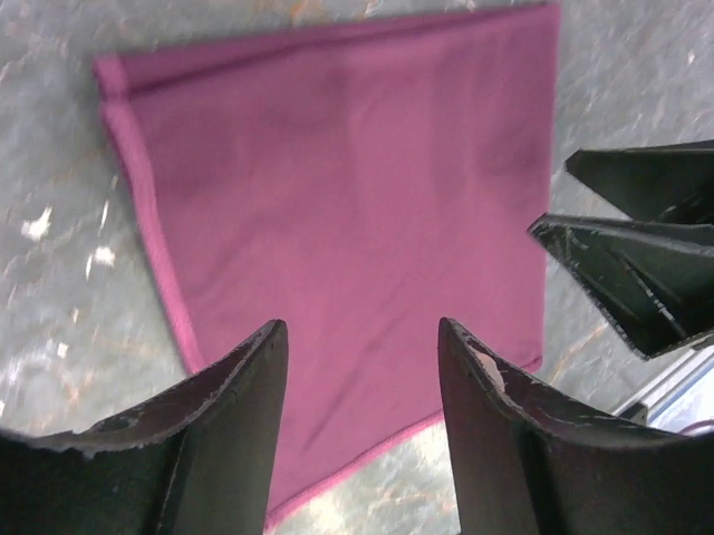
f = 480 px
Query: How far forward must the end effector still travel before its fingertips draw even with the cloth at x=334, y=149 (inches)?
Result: 4.4 inches
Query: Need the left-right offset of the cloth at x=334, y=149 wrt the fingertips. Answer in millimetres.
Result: 13 millimetres to the left
